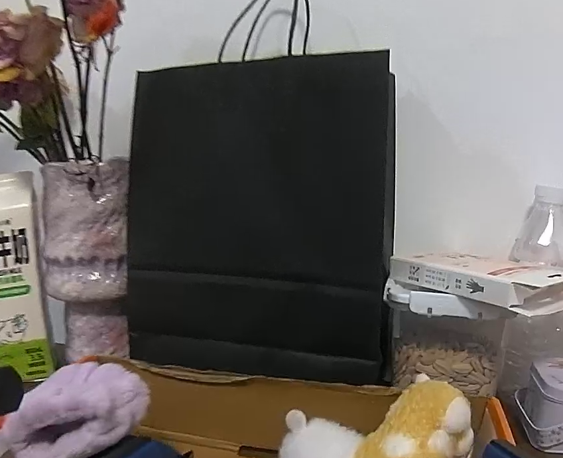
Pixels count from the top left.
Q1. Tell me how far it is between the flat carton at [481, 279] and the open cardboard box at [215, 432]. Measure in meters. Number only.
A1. 0.245

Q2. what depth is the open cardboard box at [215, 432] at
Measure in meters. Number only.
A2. 0.373

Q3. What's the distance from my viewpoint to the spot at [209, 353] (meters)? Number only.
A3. 0.460

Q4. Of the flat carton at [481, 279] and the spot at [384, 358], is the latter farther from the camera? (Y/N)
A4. Y

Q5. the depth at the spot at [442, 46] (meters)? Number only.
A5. 0.475

